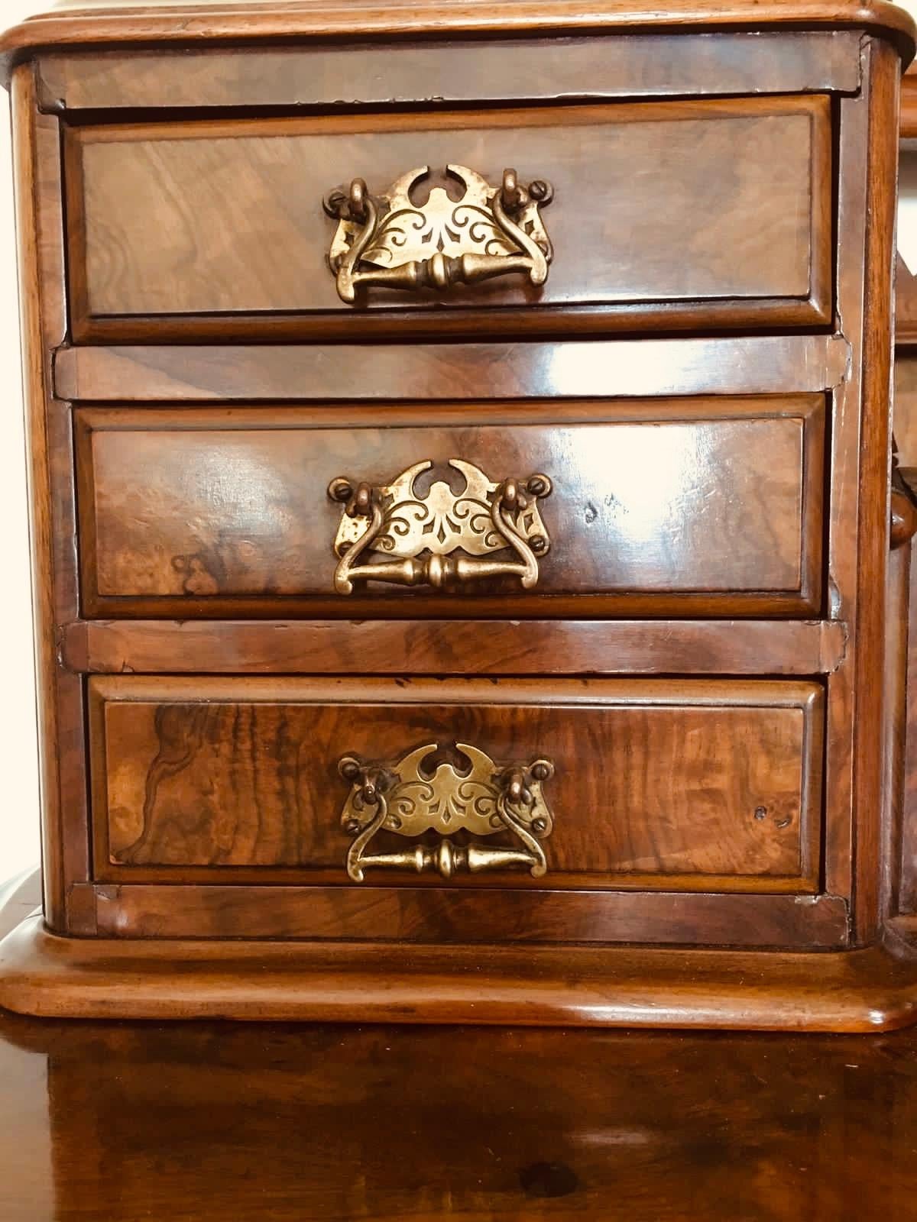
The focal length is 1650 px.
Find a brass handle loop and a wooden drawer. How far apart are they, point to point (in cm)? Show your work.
Brass handle loop: at (439, 231), depth: about 57.4 cm
Wooden drawer: at (604, 218), depth: about 57.8 cm
Difference in the image plane: about 5.8 cm
Depth difference = 57.8 - 57.4 = 0.4 cm
Straight-line distance = sqrt(difference in the image plane^2 + depth difference^2) = sqrt(5.8^2 + 0.4^2) = 5.8 cm
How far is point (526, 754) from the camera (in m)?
0.600
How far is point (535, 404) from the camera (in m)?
0.590
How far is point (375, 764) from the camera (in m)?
0.602
